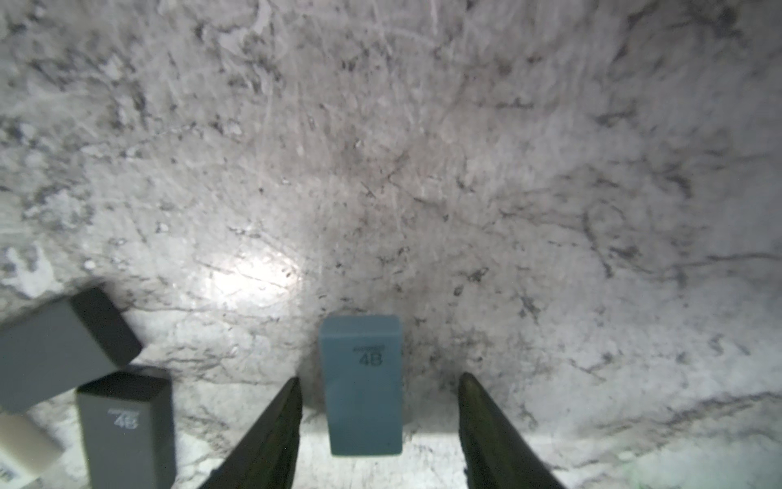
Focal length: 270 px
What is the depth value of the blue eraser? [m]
0.085

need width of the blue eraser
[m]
0.025

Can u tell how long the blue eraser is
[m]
0.045

